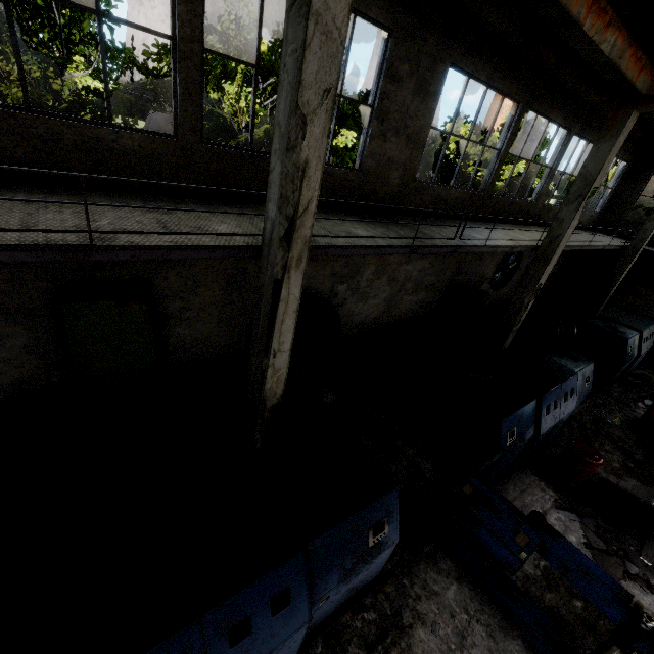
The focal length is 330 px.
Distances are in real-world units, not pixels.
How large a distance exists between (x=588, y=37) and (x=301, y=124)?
225 inches

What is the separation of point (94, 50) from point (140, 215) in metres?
9.72

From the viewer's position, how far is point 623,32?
593cm

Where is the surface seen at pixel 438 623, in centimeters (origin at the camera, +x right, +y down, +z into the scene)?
(156, 414, 456)

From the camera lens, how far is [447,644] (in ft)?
14.4

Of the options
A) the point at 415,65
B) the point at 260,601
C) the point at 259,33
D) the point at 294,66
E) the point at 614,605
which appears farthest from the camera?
the point at 415,65

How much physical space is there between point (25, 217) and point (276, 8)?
262 ft

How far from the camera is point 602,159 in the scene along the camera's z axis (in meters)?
8.30

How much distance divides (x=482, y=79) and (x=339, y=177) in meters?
4.90

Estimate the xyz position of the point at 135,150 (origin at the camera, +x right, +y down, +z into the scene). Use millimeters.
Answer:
(-3037, -2794, 5184)

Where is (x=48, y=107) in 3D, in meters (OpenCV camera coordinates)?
(-7.40, -5.82, 8.69)

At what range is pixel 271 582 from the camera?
3.14 m

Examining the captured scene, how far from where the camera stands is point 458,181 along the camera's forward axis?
21.0 meters

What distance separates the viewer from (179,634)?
8.69ft

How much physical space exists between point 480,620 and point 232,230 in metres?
6.70

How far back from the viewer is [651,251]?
15.6 m

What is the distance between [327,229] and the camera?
606cm

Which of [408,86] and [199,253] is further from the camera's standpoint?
[408,86]

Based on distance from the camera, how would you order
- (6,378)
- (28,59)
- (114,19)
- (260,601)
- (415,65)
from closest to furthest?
(260,601) → (114,19) → (6,378) → (415,65) → (28,59)

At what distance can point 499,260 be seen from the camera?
1420 cm

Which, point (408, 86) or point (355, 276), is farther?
point (355, 276)

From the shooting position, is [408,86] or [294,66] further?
[408,86]

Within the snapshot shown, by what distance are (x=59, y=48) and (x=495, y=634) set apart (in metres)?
16.1
